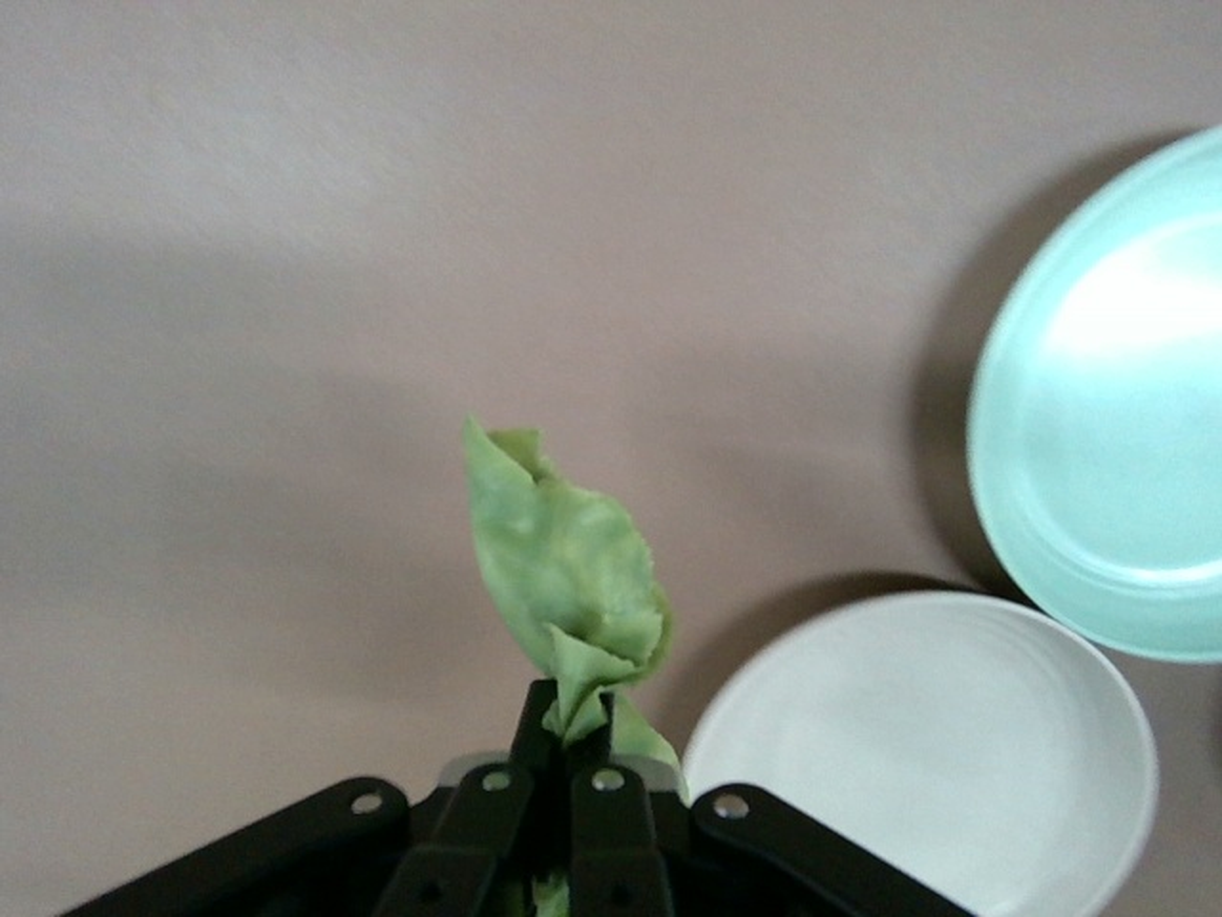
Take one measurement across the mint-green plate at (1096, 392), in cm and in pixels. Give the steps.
Real size ≈ 16.7 cm
Edges: (1095, 195), (1095, 639)
Apparent size = 639 - 195 = 444 px
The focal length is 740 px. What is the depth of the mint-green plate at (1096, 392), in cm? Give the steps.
Depth = focal length * real size / apparent size = 740 * 16.7 / 444 = 27.8 cm
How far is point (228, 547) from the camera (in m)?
0.31
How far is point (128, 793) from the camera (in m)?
0.34
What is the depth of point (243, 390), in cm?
28.9
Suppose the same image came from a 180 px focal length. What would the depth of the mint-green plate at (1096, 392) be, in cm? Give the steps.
Depth = focal length * real size / apparent size = 180 * 16.7 / 444 = 6.8 cm
